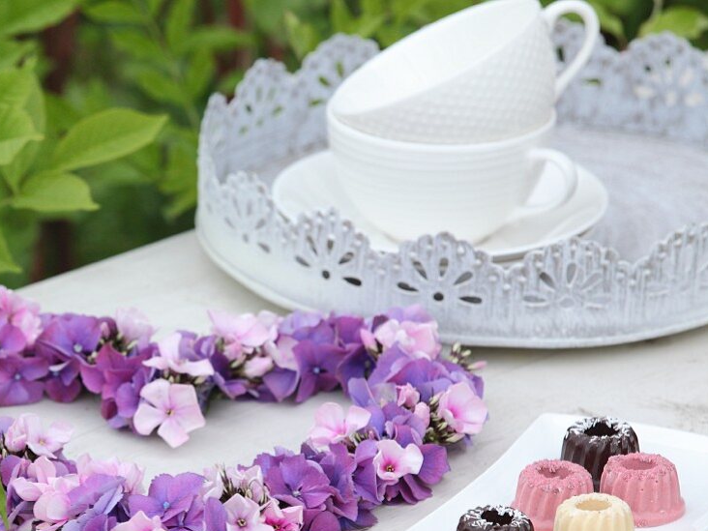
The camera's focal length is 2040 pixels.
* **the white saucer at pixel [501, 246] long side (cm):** 17.4
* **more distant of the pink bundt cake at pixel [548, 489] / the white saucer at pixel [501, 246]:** white saucer
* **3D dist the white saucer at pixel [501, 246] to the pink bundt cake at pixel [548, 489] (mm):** 261
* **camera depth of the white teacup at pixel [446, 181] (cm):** 100.4
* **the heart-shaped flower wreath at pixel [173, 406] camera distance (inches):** 35.9
